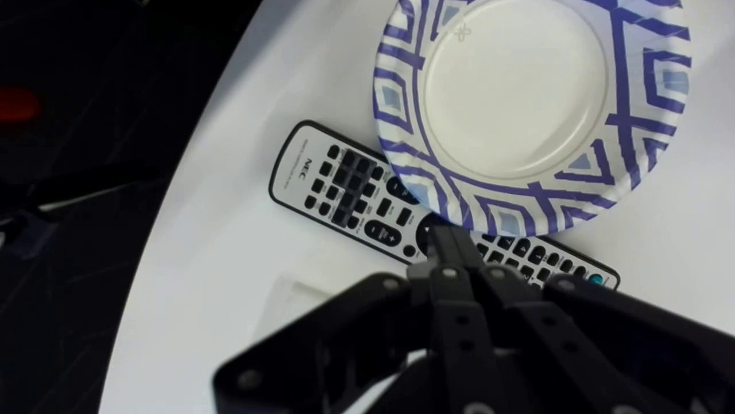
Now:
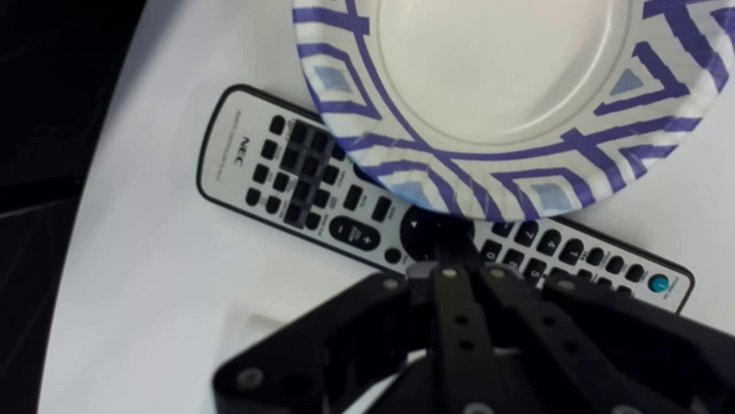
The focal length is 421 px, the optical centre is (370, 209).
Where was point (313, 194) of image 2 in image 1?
[355, 202]
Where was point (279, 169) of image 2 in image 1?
[331, 183]
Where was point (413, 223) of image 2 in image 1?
[426, 228]
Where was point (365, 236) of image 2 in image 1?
[390, 236]
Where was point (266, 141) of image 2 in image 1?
[324, 163]
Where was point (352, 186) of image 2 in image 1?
[384, 199]
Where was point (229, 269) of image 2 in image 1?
[281, 252]
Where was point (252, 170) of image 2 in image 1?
[312, 183]
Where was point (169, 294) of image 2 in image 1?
[232, 268]
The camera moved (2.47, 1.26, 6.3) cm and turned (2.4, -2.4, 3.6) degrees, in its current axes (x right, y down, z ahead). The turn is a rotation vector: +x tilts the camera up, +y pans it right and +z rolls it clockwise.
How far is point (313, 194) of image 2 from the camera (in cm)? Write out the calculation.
In image 1: (355, 202)
Lens distortion: small
With the camera's turn undone = (355, 202) rotated by (-2.4, 2.4, -3.6) degrees = (373, 220)
Disparity in x = 373 − 313 = 60 px
Pixels from centre = 373 − 370 = 3 px
Depth = (focal length × move right − pixels from centre × move ahead) / disparity = (421 × 2.47 − 3 × 6.3) / 60 = (1039.87 − 18.9) / 60 = 1020.97 / 60 = 17.0 cm
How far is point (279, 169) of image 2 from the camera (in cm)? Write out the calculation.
In image 1: (331, 183)
Lens distortion: small
With the camera's turn undone = (331, 183) rotated by (-2.4, 2.4, -3.6) degrees = (348, 203)
Disparity in x = 348 − 279 = 69 px
Pixels from centre = 348 − 370 = -22 px
Depth = (focal length × move right − pixels from centre × move ahead) / disparity = (421 × 2.47 − (-22) × 6.3) / 69 = (1039.87 − (-138.6)) / 69 = 1178.47 / 69 = 17.1 cm
